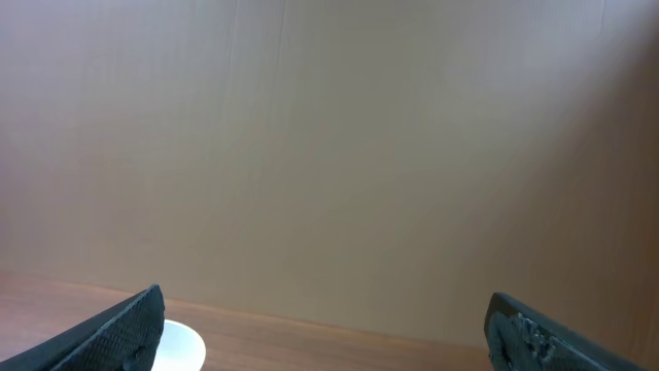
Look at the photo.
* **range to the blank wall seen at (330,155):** 61.8cm
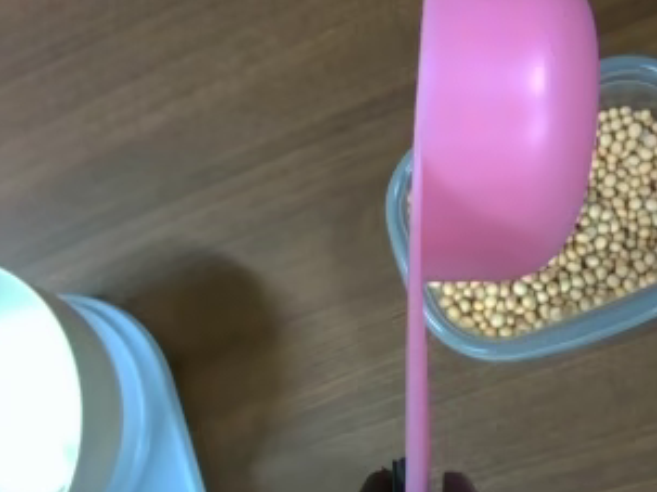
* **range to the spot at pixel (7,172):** 51.1cm
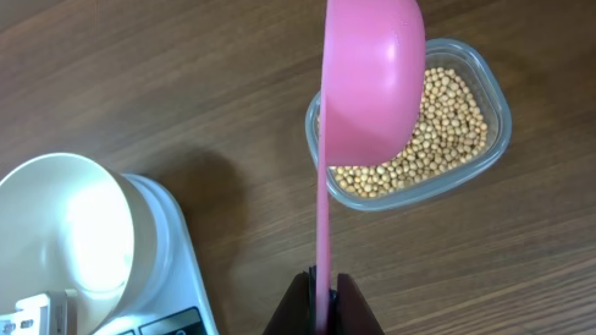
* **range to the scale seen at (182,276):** 40.6cm
